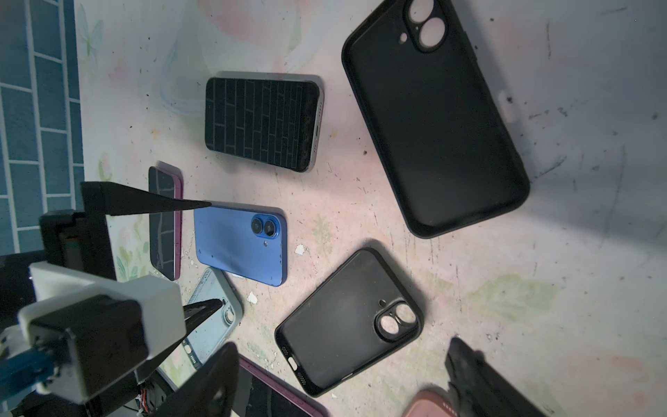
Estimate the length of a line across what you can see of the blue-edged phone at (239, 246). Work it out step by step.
Actual size ≈ 7.3 cm
Endpoints: (236, 274), (244, 209)
Size in pixels = sqrt((244 - 236)^2 + (274 - 209)^2) = 65 px
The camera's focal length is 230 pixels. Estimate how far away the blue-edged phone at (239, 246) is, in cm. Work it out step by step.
Distance = focal length * actual size / size in pixels = 230 * 7.3 / 65 = 25.8 cm
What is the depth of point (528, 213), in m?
0.142
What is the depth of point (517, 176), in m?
0.137
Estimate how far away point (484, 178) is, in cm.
14.5
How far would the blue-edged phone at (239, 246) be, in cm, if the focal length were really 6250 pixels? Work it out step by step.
Distance = focal length * actual size / size in pixels = 6250 * 7.3 / 65 = 701.9 cm
